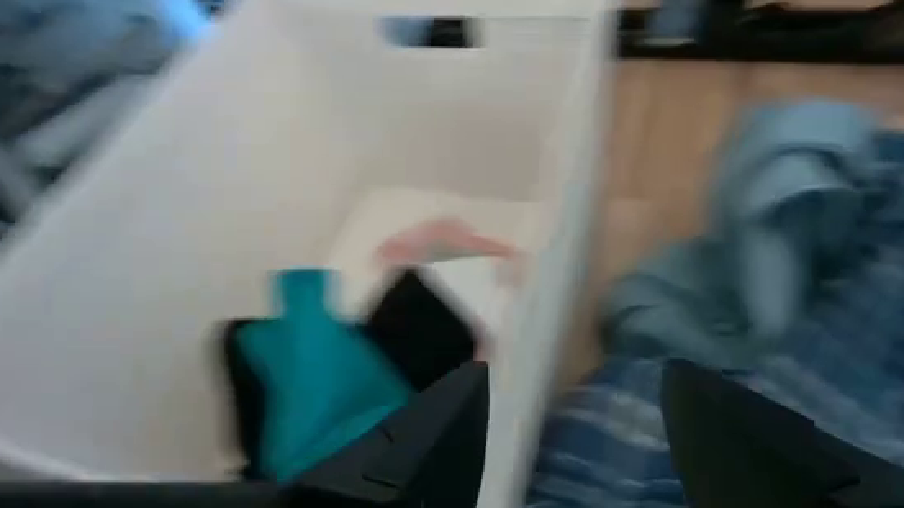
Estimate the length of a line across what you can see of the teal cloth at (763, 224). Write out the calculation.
Real span ≈ 21.2 cm
Edges: (665, 353), (855, 106)
Span in pixels = √((855 - 665)² + (353 - 106)²) = 312 px
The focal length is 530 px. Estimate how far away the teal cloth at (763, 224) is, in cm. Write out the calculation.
Depth = focal length · real span / span in pixels = 530 · 21.2 / 312 = 36.0 cm
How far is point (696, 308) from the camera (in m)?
0.385
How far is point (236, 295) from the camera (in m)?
0.450
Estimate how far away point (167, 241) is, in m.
0.384
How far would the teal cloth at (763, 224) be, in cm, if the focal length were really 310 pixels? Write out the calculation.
Depth = focal length · real span / span in pixels = 310 · 21.2 / 312 = 21.1 cm
